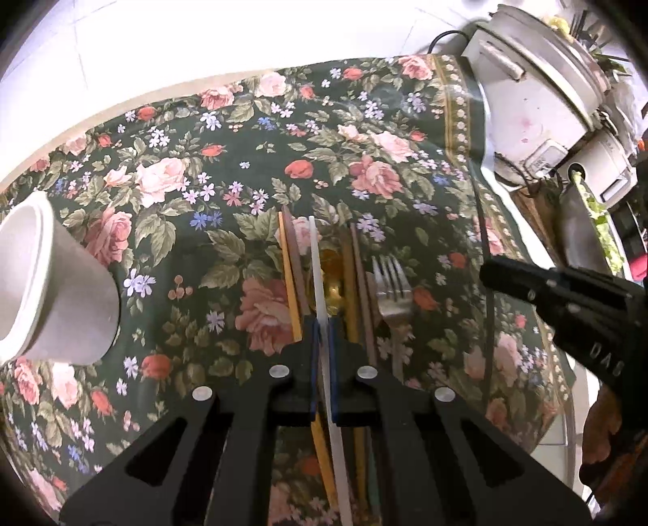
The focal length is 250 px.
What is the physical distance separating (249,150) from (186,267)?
12.9 cm

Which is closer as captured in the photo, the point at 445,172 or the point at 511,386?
the point at 511,386

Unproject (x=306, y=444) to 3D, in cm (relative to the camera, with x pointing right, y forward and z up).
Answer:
(-1.2, 13.2, -12.3)

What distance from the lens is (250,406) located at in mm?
63

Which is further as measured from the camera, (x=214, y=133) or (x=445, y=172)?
(x=445, y=172)

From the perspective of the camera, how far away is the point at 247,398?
66 mm

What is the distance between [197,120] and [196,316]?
0.689ft

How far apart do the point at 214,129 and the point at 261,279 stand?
0.577 ft

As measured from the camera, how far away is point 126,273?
14.5cm

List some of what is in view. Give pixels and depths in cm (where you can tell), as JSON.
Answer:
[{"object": "white chopstick", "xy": [316, 262]}, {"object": "white paper cup", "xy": [43, 283]}, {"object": "gold spoon", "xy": [332, 279], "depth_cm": 17.2}, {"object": "floral cloth", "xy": [364, 134], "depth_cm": 27.2}, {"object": "yellow chopstick", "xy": [288, 279], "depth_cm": 17.2}, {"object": "silver fork", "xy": [392, 291], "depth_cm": 17.8}]

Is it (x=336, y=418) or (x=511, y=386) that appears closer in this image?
(x=336, y=418)

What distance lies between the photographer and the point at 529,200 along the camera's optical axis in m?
0.31

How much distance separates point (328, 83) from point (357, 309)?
0.27m

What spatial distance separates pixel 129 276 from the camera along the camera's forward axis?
0.15 m

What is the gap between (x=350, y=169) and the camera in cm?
23.8

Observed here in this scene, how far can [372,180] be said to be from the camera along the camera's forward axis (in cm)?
23.7

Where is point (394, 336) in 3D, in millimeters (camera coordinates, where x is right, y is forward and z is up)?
(52, 174, -56)

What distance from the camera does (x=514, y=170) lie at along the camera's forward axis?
0.28 m
